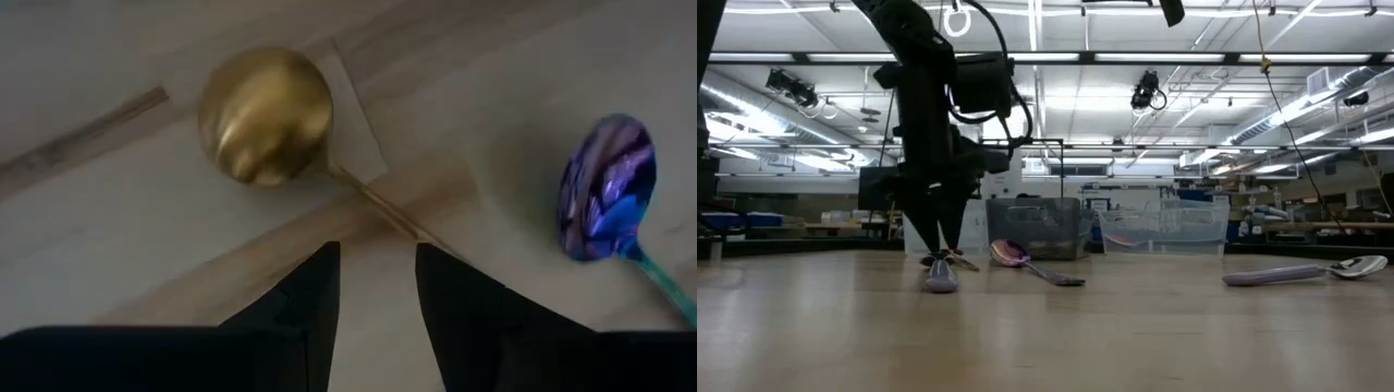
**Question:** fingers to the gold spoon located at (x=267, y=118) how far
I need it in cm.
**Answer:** 5.5

